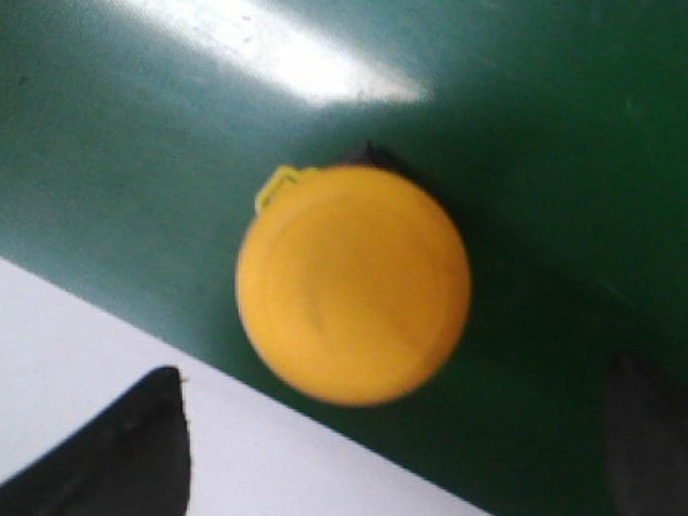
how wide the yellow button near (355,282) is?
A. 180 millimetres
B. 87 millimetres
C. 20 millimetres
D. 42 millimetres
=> D.
